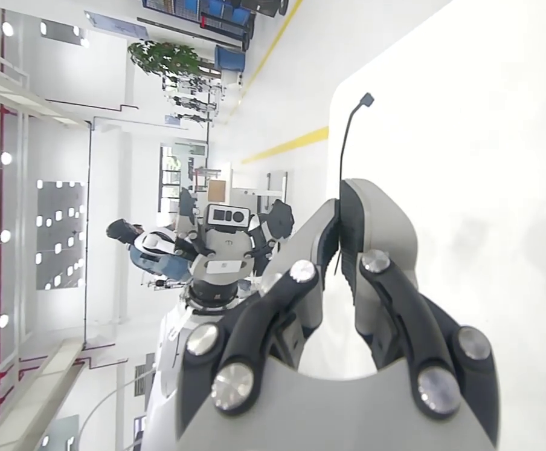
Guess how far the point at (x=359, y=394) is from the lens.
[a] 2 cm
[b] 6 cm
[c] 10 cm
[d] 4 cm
[b]
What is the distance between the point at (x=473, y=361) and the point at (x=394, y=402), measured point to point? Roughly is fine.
2 cm.
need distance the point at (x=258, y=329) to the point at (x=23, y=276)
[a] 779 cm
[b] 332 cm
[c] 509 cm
[a]
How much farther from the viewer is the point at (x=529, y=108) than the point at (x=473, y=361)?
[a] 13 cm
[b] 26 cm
[a]
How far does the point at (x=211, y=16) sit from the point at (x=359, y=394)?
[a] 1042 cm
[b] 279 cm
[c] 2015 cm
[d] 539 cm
[d]
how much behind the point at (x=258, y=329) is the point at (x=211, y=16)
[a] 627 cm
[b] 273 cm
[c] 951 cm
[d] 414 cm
[d]
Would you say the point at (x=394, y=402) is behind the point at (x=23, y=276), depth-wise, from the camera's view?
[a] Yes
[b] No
[b]
